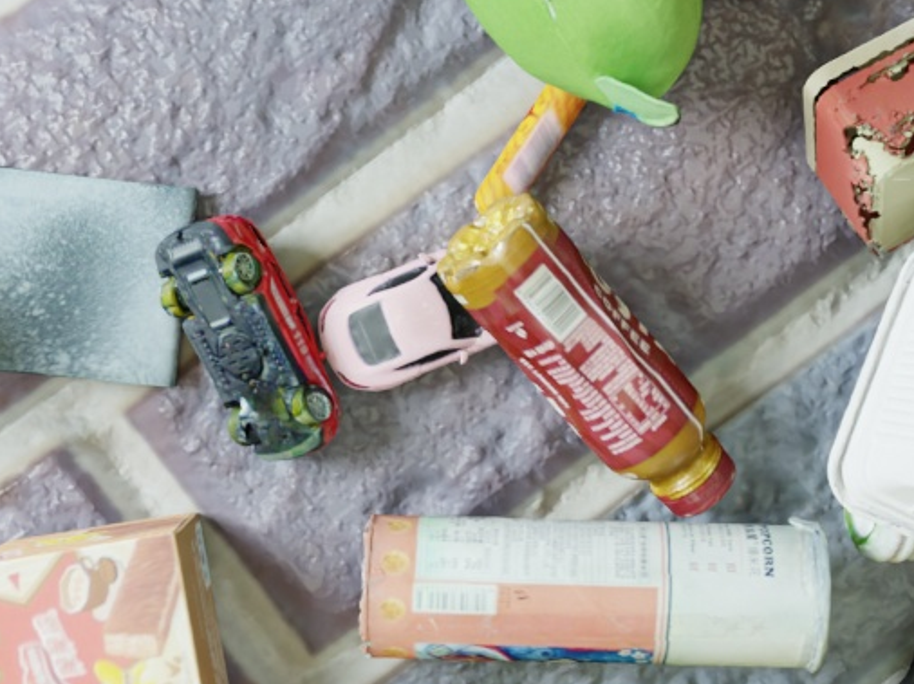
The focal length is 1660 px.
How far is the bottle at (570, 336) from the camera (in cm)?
77.5
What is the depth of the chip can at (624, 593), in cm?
78.1
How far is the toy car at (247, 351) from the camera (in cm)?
77.3
